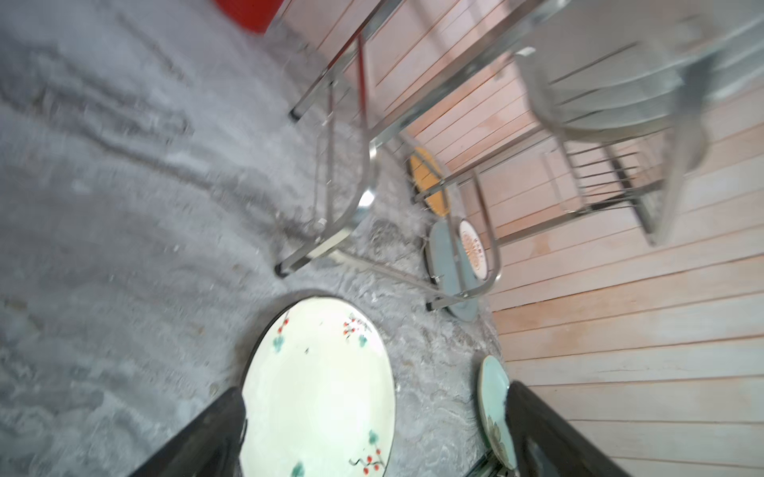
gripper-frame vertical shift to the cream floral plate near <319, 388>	6 inches down
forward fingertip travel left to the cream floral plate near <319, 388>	5 inches
